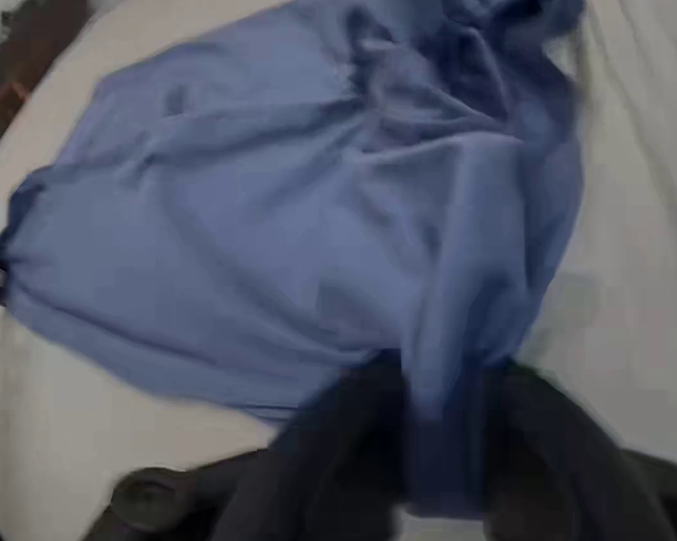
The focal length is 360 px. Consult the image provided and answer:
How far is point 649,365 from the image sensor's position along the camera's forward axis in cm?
9.1

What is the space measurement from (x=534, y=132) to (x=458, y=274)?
80mm

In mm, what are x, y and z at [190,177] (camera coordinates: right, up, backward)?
(-85, 48, -195)

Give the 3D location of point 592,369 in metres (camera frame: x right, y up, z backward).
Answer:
(0.081, -0.037, -0.100)

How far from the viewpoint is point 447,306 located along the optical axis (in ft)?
0.317

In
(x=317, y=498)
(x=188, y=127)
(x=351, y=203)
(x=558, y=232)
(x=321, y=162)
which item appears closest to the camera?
(x=317, y=498)

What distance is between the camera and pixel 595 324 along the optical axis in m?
0.104

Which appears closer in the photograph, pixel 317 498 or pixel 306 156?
pixel 317 498

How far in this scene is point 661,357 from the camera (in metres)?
0.090

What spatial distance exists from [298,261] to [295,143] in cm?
6.7

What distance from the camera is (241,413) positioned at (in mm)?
140

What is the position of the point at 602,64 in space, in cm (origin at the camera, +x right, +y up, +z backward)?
(14.0, 11.1, -13.9)

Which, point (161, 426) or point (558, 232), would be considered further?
point (161, 426)

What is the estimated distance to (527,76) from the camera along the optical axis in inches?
5.54

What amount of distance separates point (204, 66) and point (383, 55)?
171mm

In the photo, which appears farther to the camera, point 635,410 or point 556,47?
point 556,47

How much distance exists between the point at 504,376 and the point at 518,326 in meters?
0.020

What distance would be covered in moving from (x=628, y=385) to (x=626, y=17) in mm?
235

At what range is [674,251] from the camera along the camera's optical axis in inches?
3.85

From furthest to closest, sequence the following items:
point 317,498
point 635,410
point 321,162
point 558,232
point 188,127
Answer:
point 188,127, point 321,162, point 558,232, point 635,410, point 317,498

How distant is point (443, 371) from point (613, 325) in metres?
0.066

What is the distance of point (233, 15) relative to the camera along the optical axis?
31.0 centimetres

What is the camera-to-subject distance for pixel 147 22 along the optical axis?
44.6 centimetres
